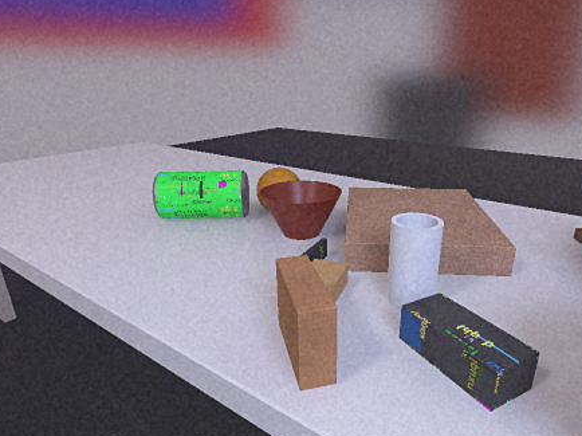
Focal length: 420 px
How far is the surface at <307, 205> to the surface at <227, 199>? 13.9 cm
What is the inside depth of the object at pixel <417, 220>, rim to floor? 7.3 cm
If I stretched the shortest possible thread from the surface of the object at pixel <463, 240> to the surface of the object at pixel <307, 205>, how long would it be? 1.7 cm
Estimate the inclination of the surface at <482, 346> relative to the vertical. 90 degrees
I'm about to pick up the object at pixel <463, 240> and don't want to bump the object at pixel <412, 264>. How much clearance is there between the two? 3.1 cm
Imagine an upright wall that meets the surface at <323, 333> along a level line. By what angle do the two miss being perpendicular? 90 degrees
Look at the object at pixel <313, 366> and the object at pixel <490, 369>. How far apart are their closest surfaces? 6.3 cm
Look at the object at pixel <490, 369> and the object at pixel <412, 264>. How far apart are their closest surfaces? 2.2 cm
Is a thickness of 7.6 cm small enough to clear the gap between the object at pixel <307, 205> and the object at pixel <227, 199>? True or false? false
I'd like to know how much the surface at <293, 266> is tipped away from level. 0 degrees
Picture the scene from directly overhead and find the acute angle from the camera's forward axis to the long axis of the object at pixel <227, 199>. 88 degrees
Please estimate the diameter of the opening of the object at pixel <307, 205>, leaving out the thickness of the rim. 10.0 cm
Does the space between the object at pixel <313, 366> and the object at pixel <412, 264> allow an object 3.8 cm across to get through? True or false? true
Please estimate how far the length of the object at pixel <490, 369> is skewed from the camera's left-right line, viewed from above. 64 degrees
